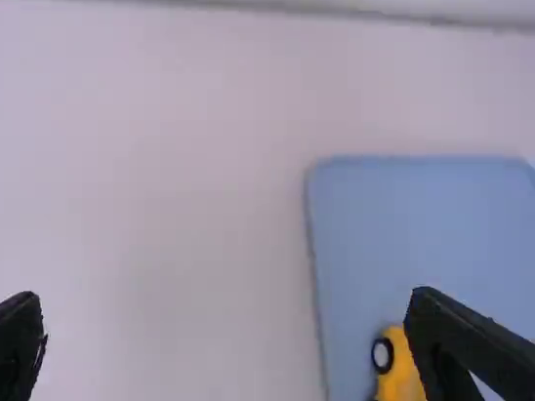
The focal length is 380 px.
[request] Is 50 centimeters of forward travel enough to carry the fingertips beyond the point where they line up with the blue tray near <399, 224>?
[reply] Yep
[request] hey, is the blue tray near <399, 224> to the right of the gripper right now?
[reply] Yep
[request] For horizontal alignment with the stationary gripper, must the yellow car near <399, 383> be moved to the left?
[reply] Yep
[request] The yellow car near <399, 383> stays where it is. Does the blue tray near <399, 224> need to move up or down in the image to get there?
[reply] Down
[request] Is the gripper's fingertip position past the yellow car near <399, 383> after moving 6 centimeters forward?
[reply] Nope
